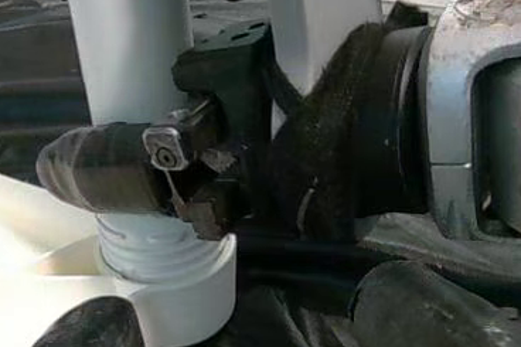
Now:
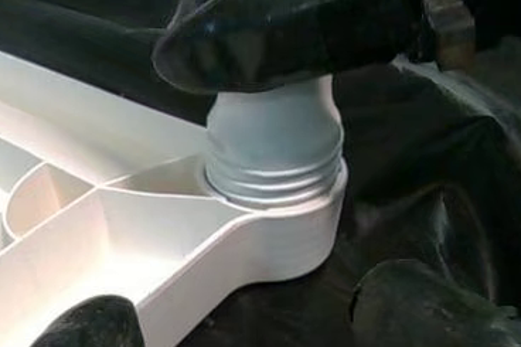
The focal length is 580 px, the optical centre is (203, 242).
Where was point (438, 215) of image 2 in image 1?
hidden
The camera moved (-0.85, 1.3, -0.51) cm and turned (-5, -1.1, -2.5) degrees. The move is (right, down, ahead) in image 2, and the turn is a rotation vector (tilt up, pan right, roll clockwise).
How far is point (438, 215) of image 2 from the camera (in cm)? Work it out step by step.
Same point in image 1: hidden, so can't triangulate
Depth by eye ≈ 23.0 cm
